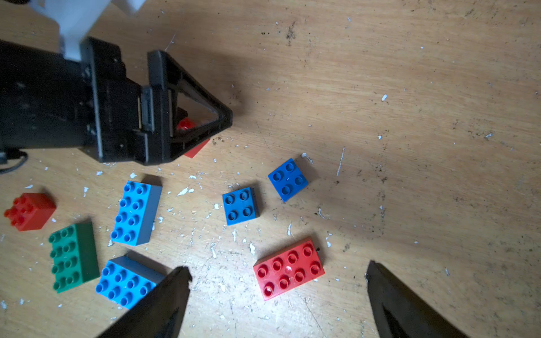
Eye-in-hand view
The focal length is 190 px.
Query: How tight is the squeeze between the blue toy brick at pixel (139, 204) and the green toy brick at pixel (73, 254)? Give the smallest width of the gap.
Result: 3.9 centimetres.
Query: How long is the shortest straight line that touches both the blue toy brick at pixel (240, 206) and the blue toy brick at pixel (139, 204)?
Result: 8.4 centimetres.
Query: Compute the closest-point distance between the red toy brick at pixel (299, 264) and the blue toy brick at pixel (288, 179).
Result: 3.8 centimetres.
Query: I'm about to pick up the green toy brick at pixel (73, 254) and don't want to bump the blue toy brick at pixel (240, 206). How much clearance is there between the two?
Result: 16.7 centimetres.
